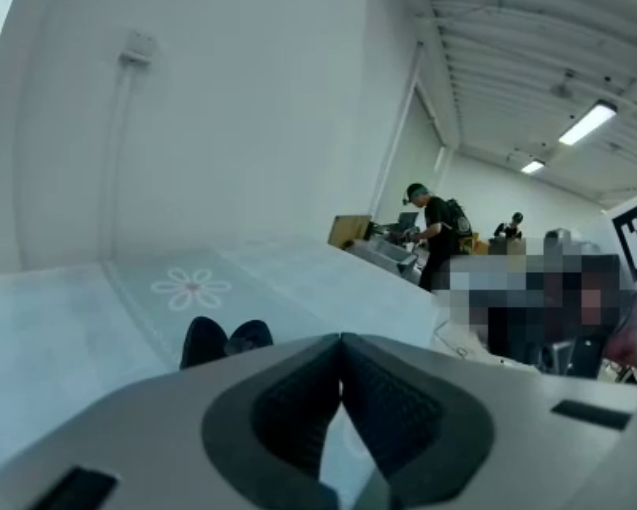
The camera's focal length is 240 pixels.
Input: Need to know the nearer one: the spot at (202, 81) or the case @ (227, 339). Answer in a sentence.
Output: Of the two, the spot at (202, 81) and the case @ (227, 339), the one nearest the camera is the case @ (227, 339).
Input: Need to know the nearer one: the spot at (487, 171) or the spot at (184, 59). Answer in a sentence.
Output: Of the two, the spot at (487, 171) and the spot at (184, 59), the one nearest the camera is the spot at (184, 59).
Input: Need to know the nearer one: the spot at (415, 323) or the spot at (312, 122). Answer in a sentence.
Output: Of the two, the spot at (415, 323) and the spot at (312, 122), the one nearest the camera is the spot at (415, 323).
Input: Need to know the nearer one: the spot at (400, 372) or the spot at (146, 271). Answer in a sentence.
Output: Of the two, the spot at (400, 372) and the spot at (146, 271), the one nearest the camera is the spot at (400, 372).
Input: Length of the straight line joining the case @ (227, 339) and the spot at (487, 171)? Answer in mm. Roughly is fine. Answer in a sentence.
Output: The direct distance between the case @ (227, 339) and the spot at (487, 171) works out to 5342 millimeters.
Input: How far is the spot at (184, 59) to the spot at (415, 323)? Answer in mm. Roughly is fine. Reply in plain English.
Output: Straight-line distance, the spot at (184, 59) to the spot at (415, 323): 976 millimeters.
